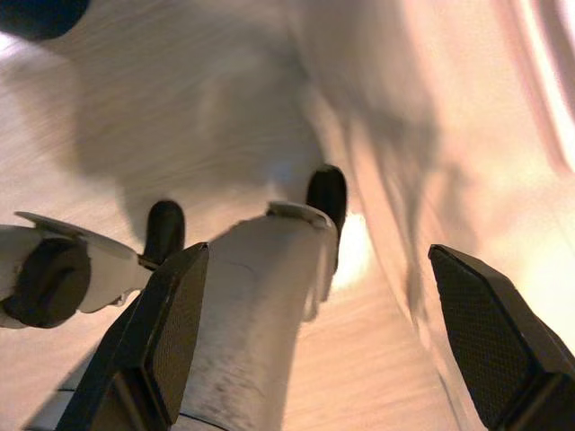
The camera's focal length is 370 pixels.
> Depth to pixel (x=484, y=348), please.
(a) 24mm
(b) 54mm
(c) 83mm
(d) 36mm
(c) 83mm
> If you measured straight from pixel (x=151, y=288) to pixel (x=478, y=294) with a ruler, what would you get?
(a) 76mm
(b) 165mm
(a) 76mm
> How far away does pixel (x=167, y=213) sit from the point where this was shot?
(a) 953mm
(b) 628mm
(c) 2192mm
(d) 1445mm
(b) 628mm
